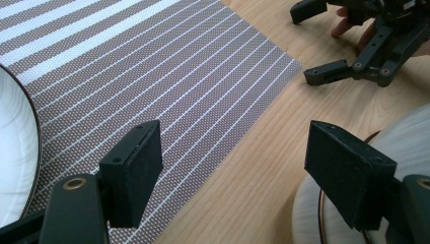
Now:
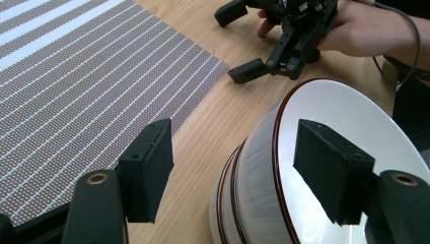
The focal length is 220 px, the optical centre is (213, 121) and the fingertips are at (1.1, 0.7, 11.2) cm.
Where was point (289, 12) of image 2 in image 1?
[388, 10]
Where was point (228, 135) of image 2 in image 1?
[301, 140]
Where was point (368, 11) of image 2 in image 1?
out of view
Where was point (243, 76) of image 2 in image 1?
[321, 78]
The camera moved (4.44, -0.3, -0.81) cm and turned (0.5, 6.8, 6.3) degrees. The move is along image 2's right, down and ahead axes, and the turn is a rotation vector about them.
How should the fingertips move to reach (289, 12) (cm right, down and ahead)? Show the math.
Same point in image 1: (388, 10)
Lens distortion: small
Corrected for the turn = (388, 10) rotated by (-0.5, -6.8, -6.3) degrees = (337, 5)
Shift in x = 337 − 289 = 48 px
Pixels from centre = 337 − 213 = 124 px
Depth = (focal length × move right − pixels from centre × move ahead) / shift = (220 × 4.44 − 124 × (-0.81)) / 48 = (976.8 − (-100.44)) / 48 = 1077.24 / 48 = 22.4 cm
Right of the camera = (x − centre x) × depth / focal length = (289 − 213) × 22.4 / 220 = 7.7 cm
Down from the camera = (y − centre y) × depth / focal length = (12 − 121) × 22.4 / 220 = -11.1 cm
Offset = (right, down, depth) − fingertips = (7.7, -11.1, 22.4) − (1.1, 0.7, 11.2) = (6.6, -11.8, 11.2) cm
Would closing now pinch that exact spot? no
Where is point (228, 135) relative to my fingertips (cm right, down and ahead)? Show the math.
Same point in image 1: (301, 140)
Lens distortion: small
Corrected for the turn = (301, 140) rotated by (-0.5, -6.8, -6.3) degrees = (274, 133)
Shift in x = 274 − 228 = 46 px
Pixels from centre = 274 − 213 = 61 px
Depth = (focal length × move right − pixels from centre × move ahead) / shift = (220 × 4.44 − 61 × (-0.81)) / 46 = (976.8 − (-49.41)) / 46 = 1026.21 / 46 = 22.3 cm
Right of the camera = (x − centre x) × depth / focal length = (228 − 213) × 22.3 / 220 = 1.5 cm
Down from the camera = (y − centre y) × depth / focal length = (135 − 121) × 22.3 / 220 = 1.4 cm
Offset = (right, down, depth) − fingertips = (1.5, 1.4, 22.3) − (1.1, 0.7, 11.2) = (0.4, 0.7, 11.1) cm
Would closing now pinch that exact spot? no
